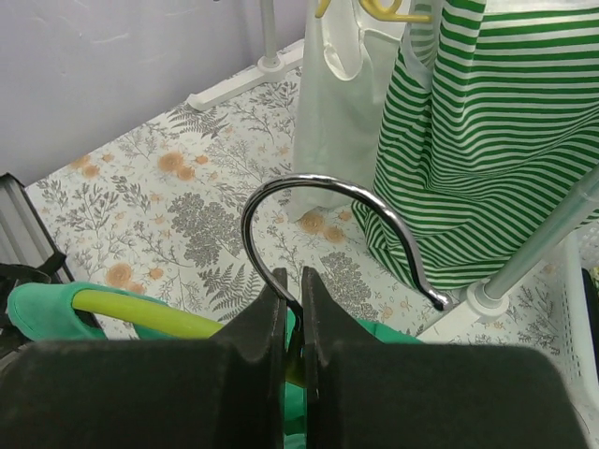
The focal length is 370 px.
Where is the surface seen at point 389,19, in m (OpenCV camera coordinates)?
(0.064, -0.148, 0.258)

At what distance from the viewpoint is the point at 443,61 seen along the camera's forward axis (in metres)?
0.260

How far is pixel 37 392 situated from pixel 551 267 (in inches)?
25.56

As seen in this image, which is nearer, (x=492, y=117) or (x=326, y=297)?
(x=326, y=297)

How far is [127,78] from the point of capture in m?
0.658

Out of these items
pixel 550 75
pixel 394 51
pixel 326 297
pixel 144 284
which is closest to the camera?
pixel 326 297

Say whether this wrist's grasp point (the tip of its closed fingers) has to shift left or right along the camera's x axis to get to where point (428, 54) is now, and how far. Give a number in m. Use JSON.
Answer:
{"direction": "right", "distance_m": 0.098}

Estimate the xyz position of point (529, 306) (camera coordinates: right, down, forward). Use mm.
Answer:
(325, 110, 516)

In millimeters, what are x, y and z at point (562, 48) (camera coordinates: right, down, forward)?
(178, -122, 246)

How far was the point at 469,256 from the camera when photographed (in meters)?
0.460

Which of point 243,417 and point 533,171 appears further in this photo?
point 533,171

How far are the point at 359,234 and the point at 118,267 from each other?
1.226 ft

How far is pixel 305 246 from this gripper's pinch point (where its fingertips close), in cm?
41.9

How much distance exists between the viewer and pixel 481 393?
31mm

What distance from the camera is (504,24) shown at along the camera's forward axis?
0.799 ft

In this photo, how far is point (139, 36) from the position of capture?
24.60 inches

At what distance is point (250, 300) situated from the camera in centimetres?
52.7

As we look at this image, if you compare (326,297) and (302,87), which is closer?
(326,297)

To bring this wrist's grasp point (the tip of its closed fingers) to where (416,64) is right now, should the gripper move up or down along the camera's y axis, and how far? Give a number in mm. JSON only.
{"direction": "up", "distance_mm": 147}

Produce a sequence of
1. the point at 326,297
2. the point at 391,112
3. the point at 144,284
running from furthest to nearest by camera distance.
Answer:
the point at 144,284 → the point at 391,112 → the point at 326,297

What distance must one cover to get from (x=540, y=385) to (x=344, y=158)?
0.518 metres

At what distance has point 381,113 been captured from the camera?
1.479 feet

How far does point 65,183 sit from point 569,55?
0.708 m

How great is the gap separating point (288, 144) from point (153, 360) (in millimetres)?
657

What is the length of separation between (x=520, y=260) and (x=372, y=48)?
0.274 meters

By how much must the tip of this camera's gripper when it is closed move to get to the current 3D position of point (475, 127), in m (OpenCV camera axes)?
(0.147, -0.103, 0.153)

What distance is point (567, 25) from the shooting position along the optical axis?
24.0cm
